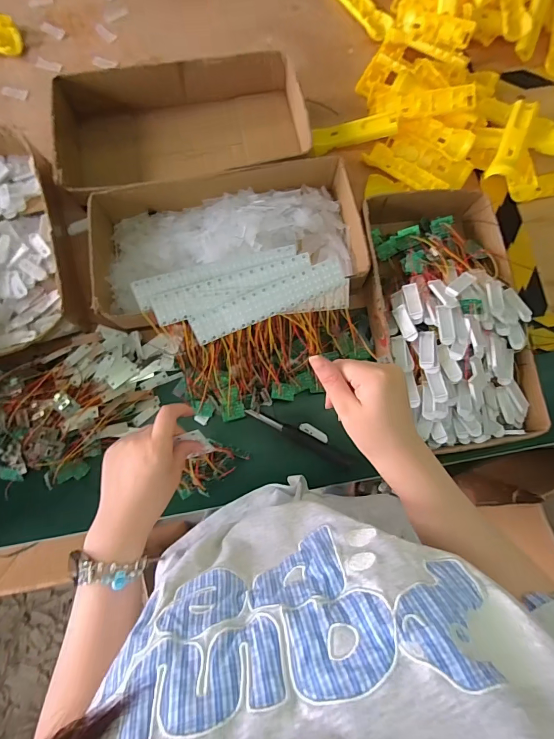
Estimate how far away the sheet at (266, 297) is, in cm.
58.0
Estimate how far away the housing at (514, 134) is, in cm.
69.1
